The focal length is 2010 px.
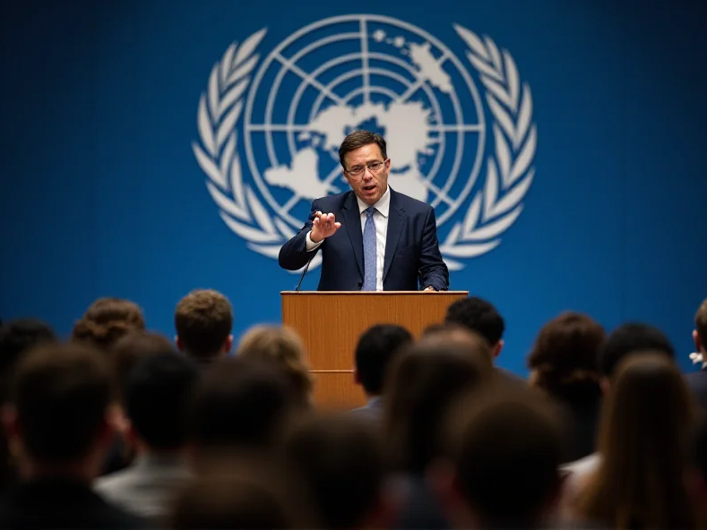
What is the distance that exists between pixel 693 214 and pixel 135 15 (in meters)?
4.52

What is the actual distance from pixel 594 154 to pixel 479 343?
31.1 ft

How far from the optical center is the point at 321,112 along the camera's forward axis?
15031 mm

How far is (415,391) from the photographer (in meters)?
4.61

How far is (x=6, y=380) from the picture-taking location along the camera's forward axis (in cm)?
566

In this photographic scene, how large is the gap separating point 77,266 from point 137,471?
11033mm

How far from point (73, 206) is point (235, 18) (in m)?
1.91

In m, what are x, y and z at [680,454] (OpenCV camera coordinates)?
(0.67, 0.39, 4.12)

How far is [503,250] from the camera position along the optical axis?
15.2 meters

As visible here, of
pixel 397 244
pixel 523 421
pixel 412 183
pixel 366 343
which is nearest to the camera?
pixel 523 421

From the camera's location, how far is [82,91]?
1542 centimetres

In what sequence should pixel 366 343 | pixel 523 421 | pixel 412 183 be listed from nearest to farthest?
1. pixel 523 421
2. pixel 366 343
3. pixel 412 183

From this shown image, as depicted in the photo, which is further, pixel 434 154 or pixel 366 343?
pixel 434 154

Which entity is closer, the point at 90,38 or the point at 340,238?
the point at 340,238

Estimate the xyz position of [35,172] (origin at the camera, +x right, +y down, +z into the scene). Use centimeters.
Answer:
(-245, -71, 1550)

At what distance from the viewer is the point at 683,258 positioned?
1542 cm

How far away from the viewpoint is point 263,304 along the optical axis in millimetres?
15289

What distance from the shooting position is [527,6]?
15250 mm

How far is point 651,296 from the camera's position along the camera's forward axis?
50.4 ft

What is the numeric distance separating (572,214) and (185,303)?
819 cm

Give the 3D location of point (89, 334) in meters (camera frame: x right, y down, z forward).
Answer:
(-0.96, 0.25, 7.29)

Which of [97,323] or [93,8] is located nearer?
[97,323]

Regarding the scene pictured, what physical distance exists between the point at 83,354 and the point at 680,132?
11809mm
